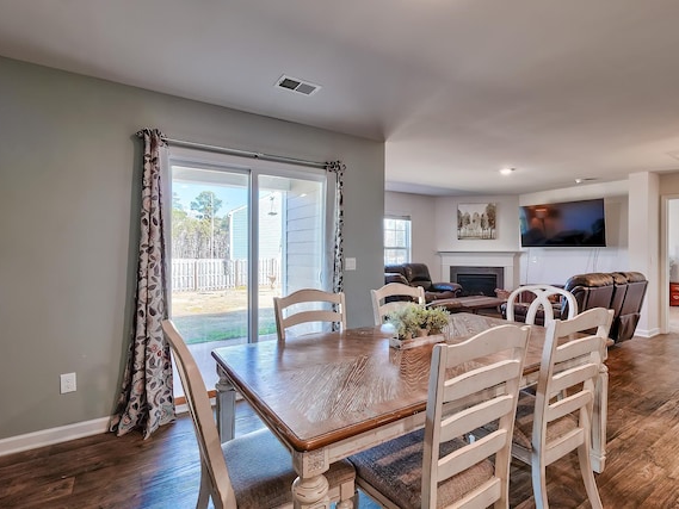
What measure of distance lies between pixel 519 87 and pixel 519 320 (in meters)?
3.06

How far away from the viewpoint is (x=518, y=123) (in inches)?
131

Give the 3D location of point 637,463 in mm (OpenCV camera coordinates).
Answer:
(1733, 1212, 2110)

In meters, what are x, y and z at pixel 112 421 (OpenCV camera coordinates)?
(-1.54, 1.14, 2.63)

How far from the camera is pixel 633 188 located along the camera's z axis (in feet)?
17.3

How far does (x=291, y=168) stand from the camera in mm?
3395

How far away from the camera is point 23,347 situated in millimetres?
2419

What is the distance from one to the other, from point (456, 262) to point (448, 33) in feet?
21.3

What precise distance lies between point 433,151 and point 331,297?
109 inches

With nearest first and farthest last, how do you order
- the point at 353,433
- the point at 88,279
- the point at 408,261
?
1. the point at 353,433
2. the point at 88,279
3. the point at 408,261

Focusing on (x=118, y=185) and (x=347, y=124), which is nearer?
(x=118, y=185)

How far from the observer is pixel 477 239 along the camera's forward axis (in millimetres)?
7862

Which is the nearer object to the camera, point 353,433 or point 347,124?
point 353,433

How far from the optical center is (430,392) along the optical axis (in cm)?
110

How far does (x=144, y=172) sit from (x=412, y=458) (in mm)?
2441

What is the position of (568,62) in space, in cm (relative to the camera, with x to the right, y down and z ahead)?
(141, -118, 225)

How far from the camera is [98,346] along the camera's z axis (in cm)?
262

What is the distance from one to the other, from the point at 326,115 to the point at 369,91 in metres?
0.59

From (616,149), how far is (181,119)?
446 centimetres

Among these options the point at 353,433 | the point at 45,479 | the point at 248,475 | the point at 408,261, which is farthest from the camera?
the point at 408,261

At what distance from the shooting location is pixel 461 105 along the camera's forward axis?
2.96 metres

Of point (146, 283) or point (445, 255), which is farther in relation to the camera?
point (445, 255)

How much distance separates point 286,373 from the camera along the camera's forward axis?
4.99 feet
